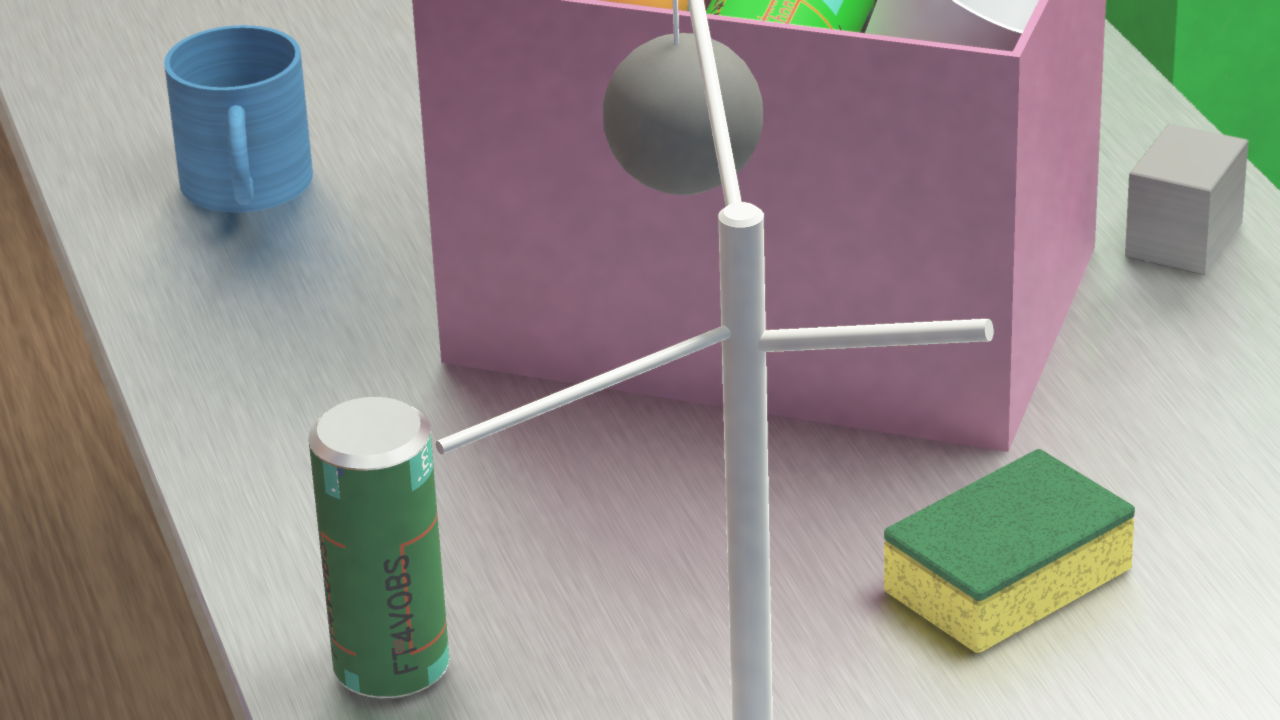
**Question:** distance from camera to the ball near (676,115)? Report lengths in cm. Format: JSON
**Answer:** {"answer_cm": 139}

**Question:** Determine the distance from the ball near (676,115) to the can near (380,546). Report lengths in cm. Format: JSON
**Answer:** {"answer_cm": 24}

**Question:** Check: the can near (380,546) nearer than 100 centimetres to camera? Format: JSON
**Answer:** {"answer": false}

**Question:** How far does the surface at (154,636) lie from the point of view of this shot? Report lengths in cm. Format: JSON
**Answer:** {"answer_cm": 264}

**Question:** Find the distance between the sponge near (1008,549) and the camera. Report lengths in cm. Format: JSON
**Answer:** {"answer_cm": 156}

**Question:** Would you say the mug near (239,118) is behind the surface at (708,173), depth-wise, from the camera's view? Format: JSON
**Answer:** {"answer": true}

**Question:** distance camera the surface at (449,428)
Report lengths in cm. Format: JSON
**Answer:** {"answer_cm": 172}

**Question:** What distance separates the surface at (866,304) from the camera? Report lengths in cm. Format: JSON
**Answer:** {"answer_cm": 167}

